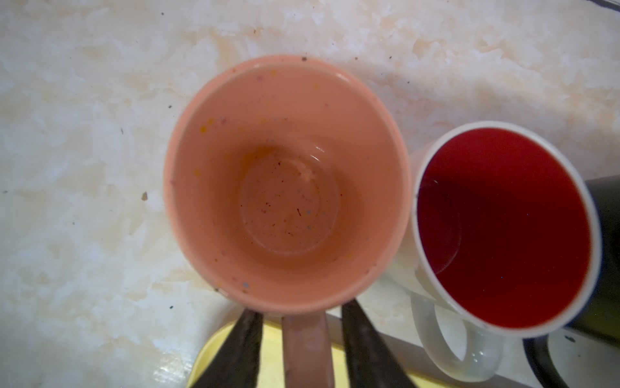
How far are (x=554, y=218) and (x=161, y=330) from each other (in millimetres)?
237

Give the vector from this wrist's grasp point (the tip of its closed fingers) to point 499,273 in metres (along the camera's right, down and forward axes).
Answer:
(0.112, -0.004, 0.027)

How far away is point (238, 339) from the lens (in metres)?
0.069

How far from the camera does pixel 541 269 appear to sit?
0.104m

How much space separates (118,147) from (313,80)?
16.9 centimetres

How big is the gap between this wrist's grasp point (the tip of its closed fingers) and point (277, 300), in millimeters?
26

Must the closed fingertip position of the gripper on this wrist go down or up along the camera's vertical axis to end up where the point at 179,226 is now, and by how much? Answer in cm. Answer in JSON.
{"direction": "up", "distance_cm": 3.7}

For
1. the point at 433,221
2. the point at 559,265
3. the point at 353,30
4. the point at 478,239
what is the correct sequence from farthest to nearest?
the point at 353,30
the point at 433,221
the point at 478,239
the point at 559,265

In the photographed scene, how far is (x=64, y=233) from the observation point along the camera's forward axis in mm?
158

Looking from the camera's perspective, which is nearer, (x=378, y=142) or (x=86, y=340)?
(x=378, y=142)

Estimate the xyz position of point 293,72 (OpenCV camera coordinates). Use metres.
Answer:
(-0.003, -0.043, 0.089)

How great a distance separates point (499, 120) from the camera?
0.631 feet

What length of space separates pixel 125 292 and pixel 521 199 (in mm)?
253

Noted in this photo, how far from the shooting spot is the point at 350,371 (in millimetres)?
82

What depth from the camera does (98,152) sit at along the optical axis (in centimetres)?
16.9

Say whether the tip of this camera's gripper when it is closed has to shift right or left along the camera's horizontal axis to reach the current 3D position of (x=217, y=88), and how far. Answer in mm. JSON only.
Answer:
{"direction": "left", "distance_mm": 30}

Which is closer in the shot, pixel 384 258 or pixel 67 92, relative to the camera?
pixel 384 258

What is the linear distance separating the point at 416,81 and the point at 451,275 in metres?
0.152

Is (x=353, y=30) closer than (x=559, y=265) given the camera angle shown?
No

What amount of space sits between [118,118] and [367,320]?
21.7 centimetres

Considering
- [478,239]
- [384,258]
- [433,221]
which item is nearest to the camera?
[384,258]

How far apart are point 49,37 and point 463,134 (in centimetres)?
31.6

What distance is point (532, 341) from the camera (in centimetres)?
14.4

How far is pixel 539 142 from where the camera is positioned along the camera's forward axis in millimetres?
99

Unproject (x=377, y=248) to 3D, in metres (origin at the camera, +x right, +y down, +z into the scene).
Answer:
(0.029, 0.022, 0.080)

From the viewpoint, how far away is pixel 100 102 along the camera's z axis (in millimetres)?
176

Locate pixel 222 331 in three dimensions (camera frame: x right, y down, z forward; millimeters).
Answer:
(-50, 89, 140)
